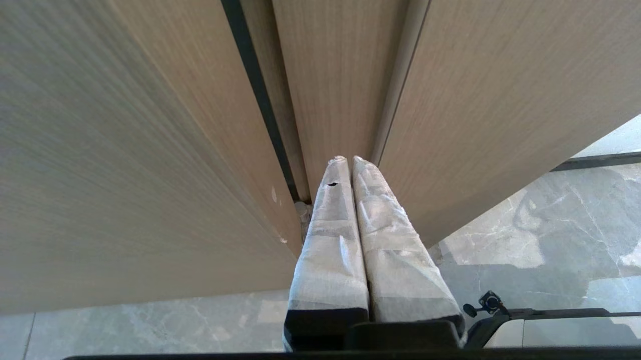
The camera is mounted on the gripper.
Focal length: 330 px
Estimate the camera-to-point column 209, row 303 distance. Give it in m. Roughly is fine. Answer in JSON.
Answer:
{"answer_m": 0.70}
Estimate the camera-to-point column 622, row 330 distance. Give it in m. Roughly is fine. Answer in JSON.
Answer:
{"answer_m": 0.43}
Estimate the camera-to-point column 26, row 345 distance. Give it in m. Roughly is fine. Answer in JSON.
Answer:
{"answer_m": 0.69}
